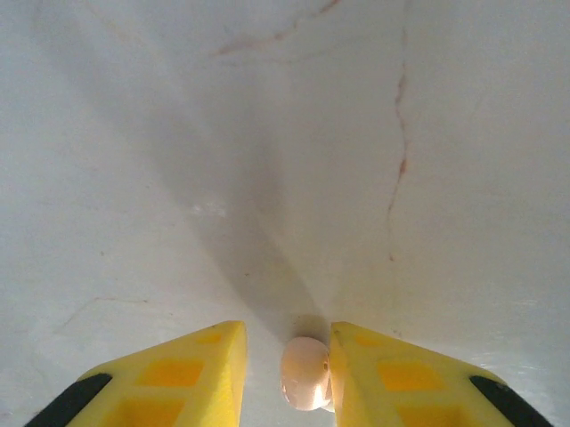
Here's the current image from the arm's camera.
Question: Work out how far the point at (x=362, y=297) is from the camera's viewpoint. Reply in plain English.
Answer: 9.0 cm or so.

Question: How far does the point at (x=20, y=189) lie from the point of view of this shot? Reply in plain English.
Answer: Close to 9.7 cm.

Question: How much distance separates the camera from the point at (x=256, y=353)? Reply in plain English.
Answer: The point at (x=256, y=353) sits about 10.9 cm away.

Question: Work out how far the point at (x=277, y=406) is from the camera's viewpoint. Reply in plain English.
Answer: 12.0 cm.

